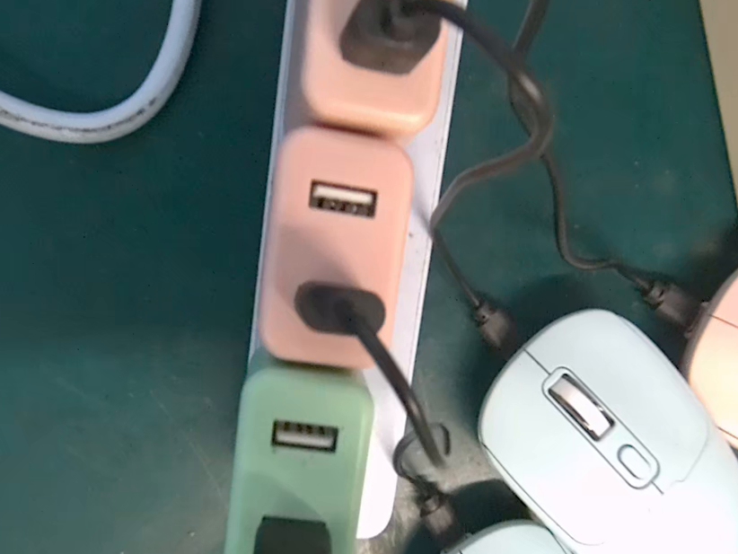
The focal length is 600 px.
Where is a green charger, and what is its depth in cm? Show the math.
Position in the image: (298, 474)
Endpoints: (232, 468), (364, 481)
Size in the image = √((364 − 232)² + (481 − 468)²) = 133 px
Real size ≈ 2.6 cm
Distance = focal length × real size / size in the image = 600 × 2.6 / 133 = 11.7 cm
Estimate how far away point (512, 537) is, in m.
0.18
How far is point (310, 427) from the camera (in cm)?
11.7
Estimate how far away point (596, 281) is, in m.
0.20
